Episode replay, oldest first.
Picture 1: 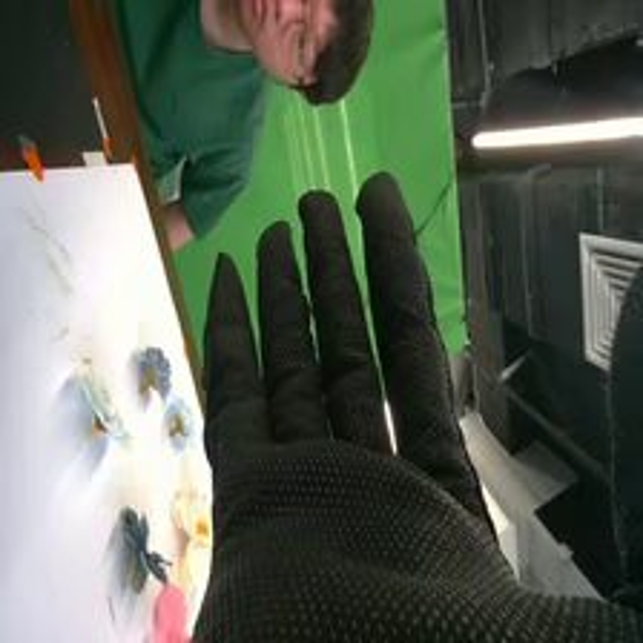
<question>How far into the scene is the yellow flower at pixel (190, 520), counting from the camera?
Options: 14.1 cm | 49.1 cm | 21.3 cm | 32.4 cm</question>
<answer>32.4 cm</answer>
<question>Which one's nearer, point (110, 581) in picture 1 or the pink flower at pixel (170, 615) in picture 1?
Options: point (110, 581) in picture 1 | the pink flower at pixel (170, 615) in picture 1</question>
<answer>point (110, 581) in picture 1</answer>
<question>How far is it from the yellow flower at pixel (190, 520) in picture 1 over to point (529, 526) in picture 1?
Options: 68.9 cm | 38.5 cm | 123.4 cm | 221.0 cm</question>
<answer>221.0 cm</answer>
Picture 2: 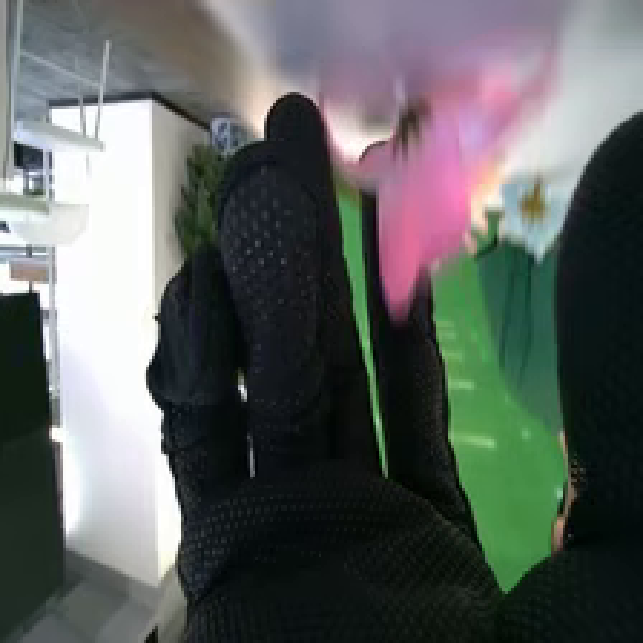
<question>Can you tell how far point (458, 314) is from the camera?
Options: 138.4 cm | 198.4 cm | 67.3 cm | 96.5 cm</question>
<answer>96.5 cm</answer>
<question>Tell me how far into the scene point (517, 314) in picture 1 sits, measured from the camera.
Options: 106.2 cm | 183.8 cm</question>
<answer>183.8 cm</answer>
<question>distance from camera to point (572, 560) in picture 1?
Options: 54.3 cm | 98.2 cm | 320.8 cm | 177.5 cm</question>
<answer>177.5 cm</answer>
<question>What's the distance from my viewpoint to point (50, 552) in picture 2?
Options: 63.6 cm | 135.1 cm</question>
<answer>63.6 cm</answer>
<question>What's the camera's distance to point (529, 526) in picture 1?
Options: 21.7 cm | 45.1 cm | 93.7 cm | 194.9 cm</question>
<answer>194.9 cm</answer>
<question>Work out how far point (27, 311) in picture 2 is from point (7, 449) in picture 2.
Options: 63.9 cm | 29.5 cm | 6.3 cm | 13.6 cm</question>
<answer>13.6 cm</answer>
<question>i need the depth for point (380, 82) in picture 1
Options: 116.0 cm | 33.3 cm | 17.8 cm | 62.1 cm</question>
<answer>116.0 cm</answer>
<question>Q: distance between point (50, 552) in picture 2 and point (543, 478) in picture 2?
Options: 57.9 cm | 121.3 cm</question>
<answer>121.3 cm</answer>
